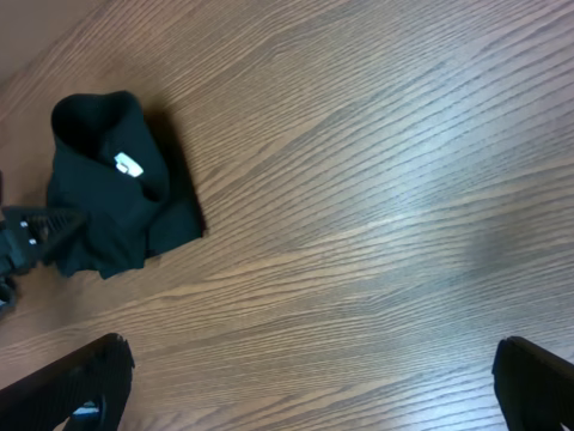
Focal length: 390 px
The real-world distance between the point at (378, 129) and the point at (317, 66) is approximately four inches.
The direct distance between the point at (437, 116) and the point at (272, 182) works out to seven inches.
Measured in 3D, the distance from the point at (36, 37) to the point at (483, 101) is twenty-three inches.
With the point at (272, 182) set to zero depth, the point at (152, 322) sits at four inches.
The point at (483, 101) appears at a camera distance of thirteen inches.
